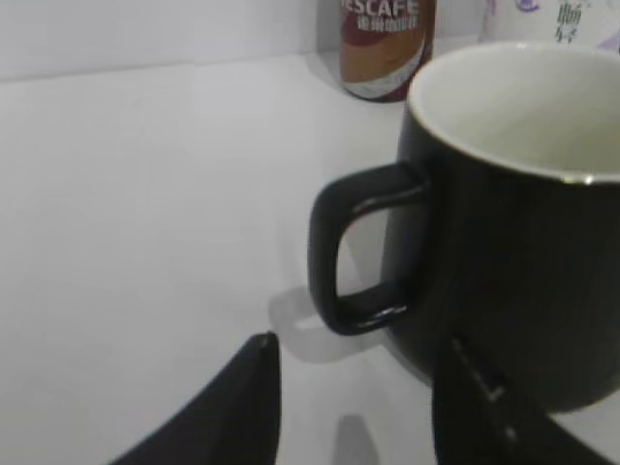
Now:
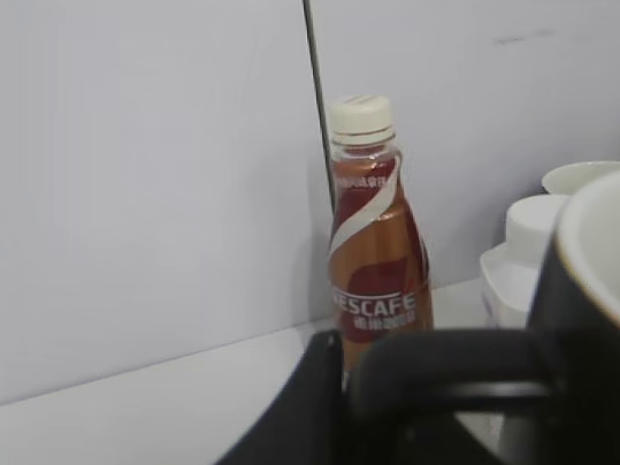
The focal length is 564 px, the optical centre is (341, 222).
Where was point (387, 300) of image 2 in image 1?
[391, 0]
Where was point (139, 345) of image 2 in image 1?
[150, 47]
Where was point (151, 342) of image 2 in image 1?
[161, 45]
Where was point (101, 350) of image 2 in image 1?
[114, 44]
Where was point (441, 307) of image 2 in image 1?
[444, 52]
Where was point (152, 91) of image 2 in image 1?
out of view
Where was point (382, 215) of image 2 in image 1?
out of view
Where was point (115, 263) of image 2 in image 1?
out of view
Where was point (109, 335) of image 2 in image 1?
[121, 30]
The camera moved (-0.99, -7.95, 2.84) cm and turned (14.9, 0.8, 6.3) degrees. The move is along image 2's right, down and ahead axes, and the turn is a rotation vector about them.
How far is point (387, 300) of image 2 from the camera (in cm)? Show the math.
Same point in image 1: (391, 0)
Lens distortion: small
Without the rotation = (391, 0) rotated by (-14.9, -0.8, -6.3) degrees = (365, 153)
Parallax in y = 153 - 300 = -147 px
Pixels from centre = 153 - 222 = -69 px
Depth = (focal length · move down - pixels from centre · move ahead) / parallax = (564 · (-7.95) - (-69) · 2.84) / (-147) = (-4483.8 - (-195.96)) / (-147) = -4287.84 / (-147) = 29.2 cm
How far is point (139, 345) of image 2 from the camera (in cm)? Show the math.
Same point in image 1: (150, 47)
Lens distortion: small
Without the rotation = (150, 47) rotated by (-14.9, -0.8, -6.3) degrees = (139, 220)
Parallax in y = 220 - 345 = -125 px
Pixels from centre = 220 - 222 = -2 px
Depth = (focal length · move down - pixels from centre · move ahead) / parallax = (564 · (-7.95) - (-2) · 2.84) / (-125) = (-4483.8 - (-5.68)) / (-125) = -4478.12 / (-125) = 35.8 cm
